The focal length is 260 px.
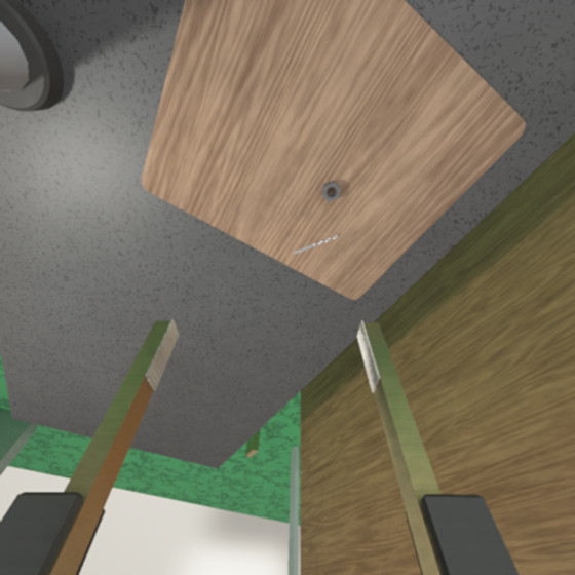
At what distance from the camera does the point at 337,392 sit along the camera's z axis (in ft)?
3.283

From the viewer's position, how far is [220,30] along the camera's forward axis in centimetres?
24.0

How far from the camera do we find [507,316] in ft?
1.868

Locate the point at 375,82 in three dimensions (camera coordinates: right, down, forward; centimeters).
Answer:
(8.6, -20.0, 25.8)

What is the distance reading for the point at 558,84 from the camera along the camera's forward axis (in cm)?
25.5

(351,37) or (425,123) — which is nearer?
(351,37)

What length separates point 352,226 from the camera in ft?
1.137

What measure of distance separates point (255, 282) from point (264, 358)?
18.4cm

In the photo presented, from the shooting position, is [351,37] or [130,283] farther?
[130,283]

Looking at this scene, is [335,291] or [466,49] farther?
[335,291]

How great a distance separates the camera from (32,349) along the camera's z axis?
0.530 metres

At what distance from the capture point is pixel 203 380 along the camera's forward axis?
0.570 metres

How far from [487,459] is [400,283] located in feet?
1.308

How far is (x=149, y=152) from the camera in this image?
0.303m

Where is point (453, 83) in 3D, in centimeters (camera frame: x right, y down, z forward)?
(16.1, -19.8, 25.6)

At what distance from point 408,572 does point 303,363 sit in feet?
1.564

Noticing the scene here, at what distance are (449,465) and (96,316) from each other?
0.753 m

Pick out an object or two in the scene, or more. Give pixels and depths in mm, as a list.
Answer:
- nut (335, 194): 316 mm
